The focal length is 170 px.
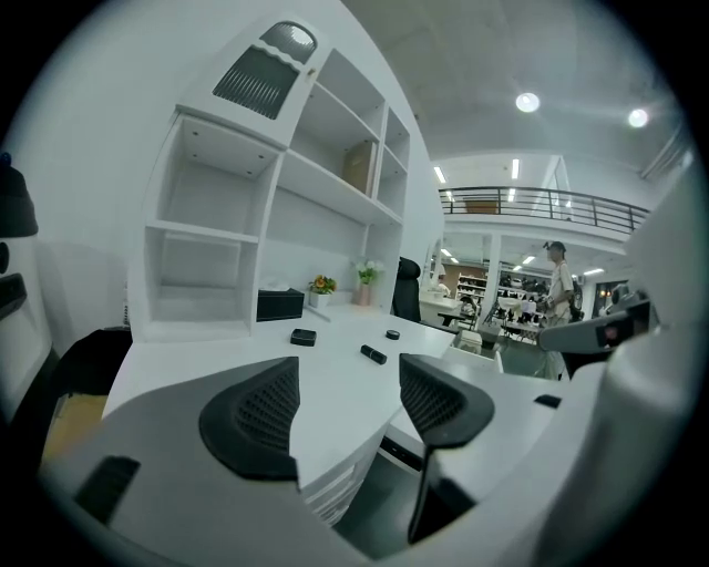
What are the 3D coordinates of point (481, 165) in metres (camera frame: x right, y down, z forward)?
(3.546, -3.131, 3.363)

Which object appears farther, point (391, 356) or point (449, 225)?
point (449, 225)

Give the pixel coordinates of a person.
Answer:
(558, 278)

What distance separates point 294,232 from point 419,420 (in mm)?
739

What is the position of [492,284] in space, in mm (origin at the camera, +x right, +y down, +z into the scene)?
(3371, 124, 3322)

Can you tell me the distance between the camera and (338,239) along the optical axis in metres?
0.881

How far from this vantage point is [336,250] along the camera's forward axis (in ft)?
2.898

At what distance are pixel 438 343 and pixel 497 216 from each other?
4.432 metres

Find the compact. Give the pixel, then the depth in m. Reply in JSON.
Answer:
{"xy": [304, 337], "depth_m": 0.421}

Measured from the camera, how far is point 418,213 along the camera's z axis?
1.567 meters

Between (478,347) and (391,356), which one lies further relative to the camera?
(478,347)

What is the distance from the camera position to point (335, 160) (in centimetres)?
74.4

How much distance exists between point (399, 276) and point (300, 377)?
3.622 feet

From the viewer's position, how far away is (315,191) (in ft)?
2.006

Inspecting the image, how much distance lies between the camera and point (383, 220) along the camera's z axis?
2.854 feet

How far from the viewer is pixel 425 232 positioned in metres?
1.829

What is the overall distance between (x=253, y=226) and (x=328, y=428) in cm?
49.7

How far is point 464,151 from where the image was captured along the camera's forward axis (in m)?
3.148

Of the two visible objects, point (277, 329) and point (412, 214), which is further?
point (412, 214)
